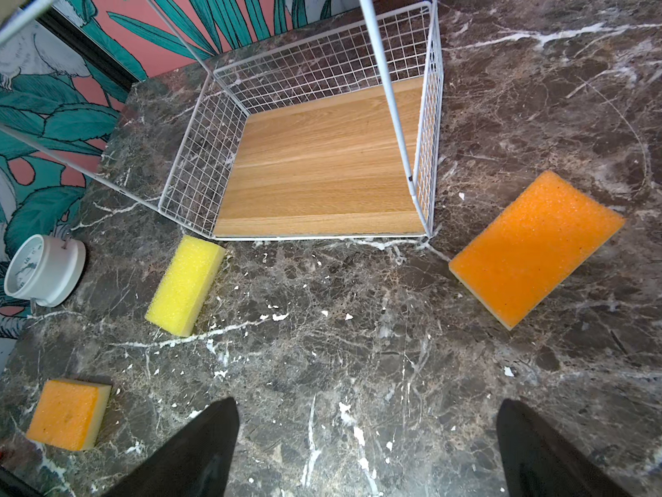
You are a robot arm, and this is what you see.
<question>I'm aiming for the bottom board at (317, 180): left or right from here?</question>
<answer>Left.</answer>
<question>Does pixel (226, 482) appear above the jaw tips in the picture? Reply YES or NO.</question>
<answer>NO.</answer>
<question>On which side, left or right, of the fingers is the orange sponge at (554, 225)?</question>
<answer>Going by the photo, right.</answer>
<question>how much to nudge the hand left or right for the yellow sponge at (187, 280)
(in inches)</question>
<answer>From here, 8.9in left.</answer>
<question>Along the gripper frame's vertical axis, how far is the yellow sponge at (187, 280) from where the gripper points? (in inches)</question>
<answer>The gripper should go 4.0in down.</answer>
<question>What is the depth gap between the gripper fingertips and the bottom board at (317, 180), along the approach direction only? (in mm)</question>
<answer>The bottom board at (317, 180) is 286mm ahead.</answer>
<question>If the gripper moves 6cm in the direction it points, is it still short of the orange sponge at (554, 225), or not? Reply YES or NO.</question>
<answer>YES</answer>
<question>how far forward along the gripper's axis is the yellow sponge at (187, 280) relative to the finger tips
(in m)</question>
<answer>Close to 0.253m.</answer>
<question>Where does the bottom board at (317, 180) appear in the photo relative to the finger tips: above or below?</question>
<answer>In the photo, the bottom board at (317, 180) is above the finger tips.</answer>
